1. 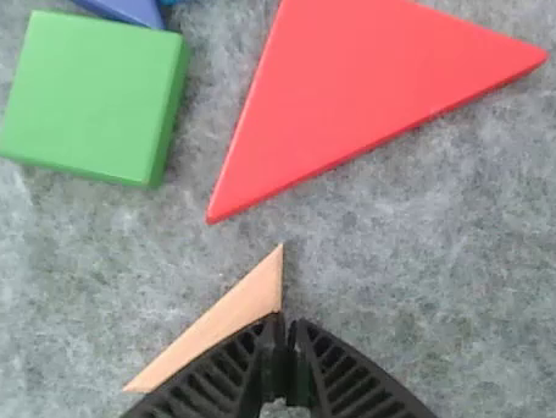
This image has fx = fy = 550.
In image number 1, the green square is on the left.
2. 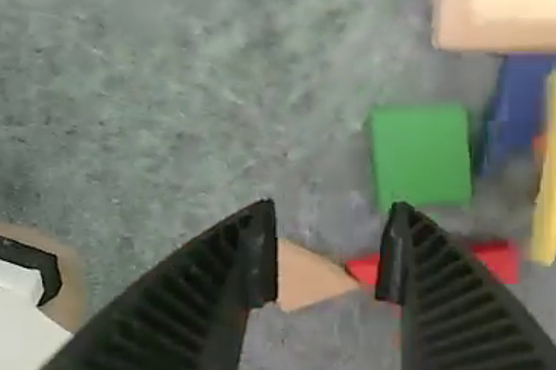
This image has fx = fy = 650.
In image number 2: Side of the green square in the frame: right.
